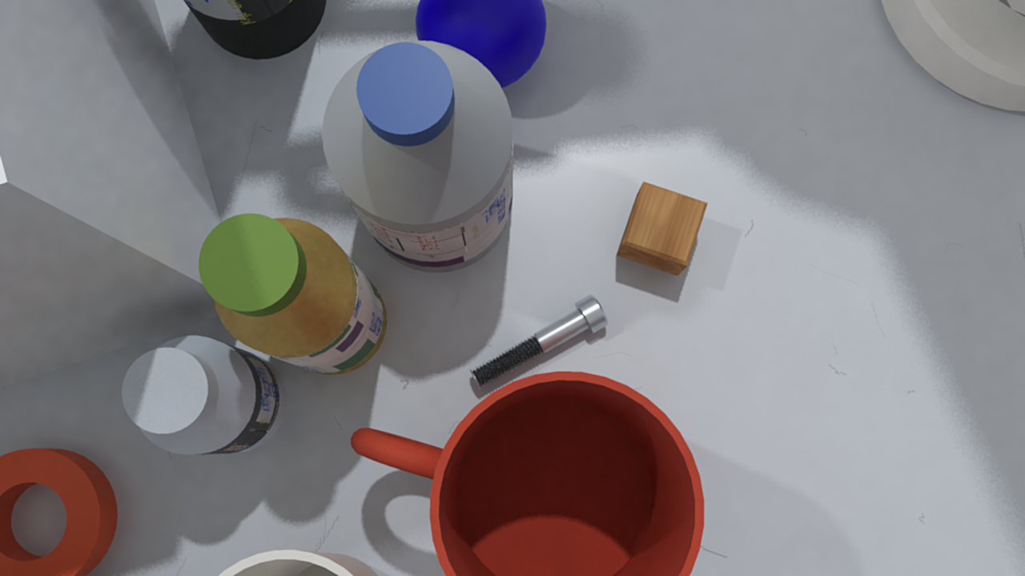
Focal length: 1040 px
Is the gap between the camera and the bottle at x=204, y=397 smaller than 35 in? Answer yes or no.
Answer:
yes
The bolt at x=545, y=339 and the point at x=339, y=347: which is further from the camera?
Answer:
That would be the bolt at x=545, y=339.
Estimate depth: the block at x=661, y=229.
Answer:
Estimated at 17 in.
The mug at x=557, y=482 — depth?
Answer:
Maybe 17 in.
Could you estimate how far the point at x=539, y=550 is from the camera?
Answer:
I'd estimate 17 in.
please estimate depth for the point at x=158, y=88
Answer:
Looks like 17 in.
Give the depth of the point at x=244, y=429 relative to the camera.
Answer:
I'd estimate 16 in.
